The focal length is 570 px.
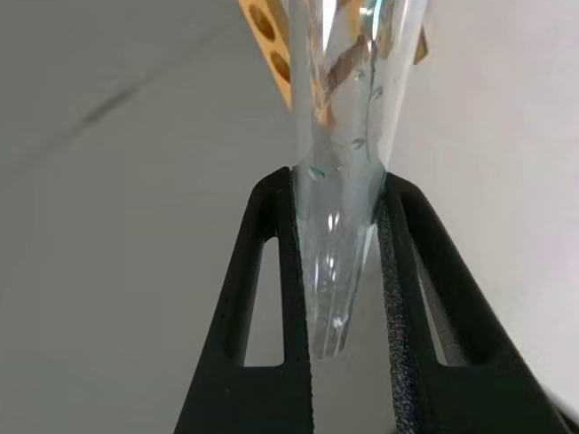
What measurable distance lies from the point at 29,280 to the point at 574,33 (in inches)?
19.60

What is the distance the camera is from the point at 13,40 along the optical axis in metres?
0.450

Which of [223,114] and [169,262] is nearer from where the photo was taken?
[223,114]

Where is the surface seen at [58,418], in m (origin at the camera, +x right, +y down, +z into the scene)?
(-0.258, 0.225, 0.639)

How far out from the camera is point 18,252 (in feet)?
1.735

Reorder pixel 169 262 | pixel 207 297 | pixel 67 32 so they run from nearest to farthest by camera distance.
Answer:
pixel 67 32 < pixel 169 262 < pixel 207 297

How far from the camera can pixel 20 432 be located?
0.622 metres

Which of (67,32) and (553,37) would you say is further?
(67,32)

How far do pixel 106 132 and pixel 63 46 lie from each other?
85mm

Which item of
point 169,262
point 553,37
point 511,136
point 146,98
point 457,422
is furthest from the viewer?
point 169,262

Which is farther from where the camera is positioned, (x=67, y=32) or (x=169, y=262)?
(x=169, y=262)

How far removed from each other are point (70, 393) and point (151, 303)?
5.23 inches

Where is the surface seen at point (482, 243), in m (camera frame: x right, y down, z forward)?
(0.163, 0.022, 0.482)

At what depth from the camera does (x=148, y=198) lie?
0.577 m

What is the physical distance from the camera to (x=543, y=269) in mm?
420

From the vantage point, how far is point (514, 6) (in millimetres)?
275

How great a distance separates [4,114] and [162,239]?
0.200 m

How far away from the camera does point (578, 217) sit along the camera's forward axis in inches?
13.48

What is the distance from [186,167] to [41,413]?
31.4 cm

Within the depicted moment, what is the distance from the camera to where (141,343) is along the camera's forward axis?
0.651 meters

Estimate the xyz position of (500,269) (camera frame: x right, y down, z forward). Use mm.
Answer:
(178, 44, 483)

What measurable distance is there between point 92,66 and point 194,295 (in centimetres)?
28.6

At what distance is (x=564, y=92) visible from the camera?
0.285 m
